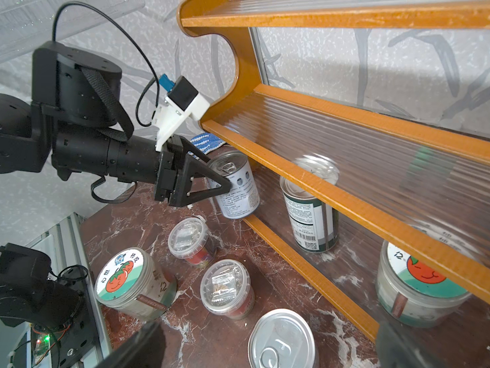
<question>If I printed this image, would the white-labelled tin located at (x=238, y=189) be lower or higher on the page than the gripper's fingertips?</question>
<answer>Higher.</answer>
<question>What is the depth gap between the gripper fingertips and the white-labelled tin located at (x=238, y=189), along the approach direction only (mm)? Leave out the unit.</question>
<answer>275</answer>
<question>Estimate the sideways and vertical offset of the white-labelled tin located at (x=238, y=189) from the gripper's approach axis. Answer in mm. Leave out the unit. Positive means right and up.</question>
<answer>(-52, -59)</answer>
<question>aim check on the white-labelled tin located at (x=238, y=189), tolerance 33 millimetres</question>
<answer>No.</answer>
